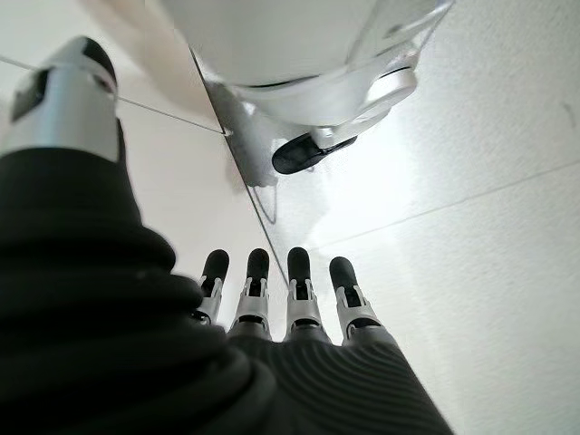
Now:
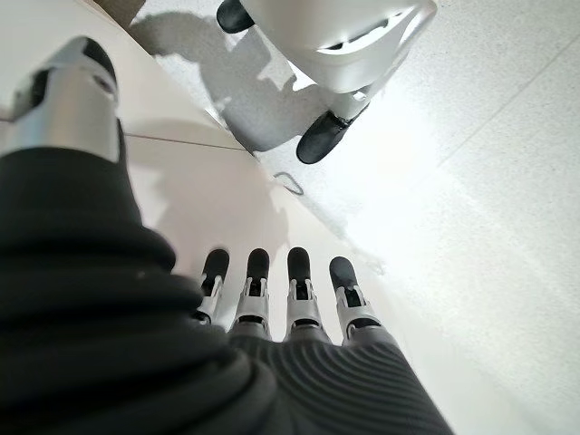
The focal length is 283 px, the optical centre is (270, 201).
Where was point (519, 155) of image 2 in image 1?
[460, 247]
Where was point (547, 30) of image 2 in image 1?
[536, 149]
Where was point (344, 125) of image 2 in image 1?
[323, 151]
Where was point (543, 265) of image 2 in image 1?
[437, 350]
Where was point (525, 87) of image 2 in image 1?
[492, 191]
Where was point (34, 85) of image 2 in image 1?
on the gripper
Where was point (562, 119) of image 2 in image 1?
[511, 232]
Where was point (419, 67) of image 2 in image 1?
[411, 131]
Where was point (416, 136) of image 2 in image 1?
[382, 191]
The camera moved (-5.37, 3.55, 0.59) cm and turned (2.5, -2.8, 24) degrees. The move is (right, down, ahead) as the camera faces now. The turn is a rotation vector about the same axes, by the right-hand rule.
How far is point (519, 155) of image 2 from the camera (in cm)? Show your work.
Match in image 1: (460, 247)
Lens distortion: too large to triangulate
Estimated depth: about 54.4 cm
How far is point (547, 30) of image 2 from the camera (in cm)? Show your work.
Match in image 1: (536, 149)
Lens distortion: too large to triangulate
Estimated depth: about 50.6 cm
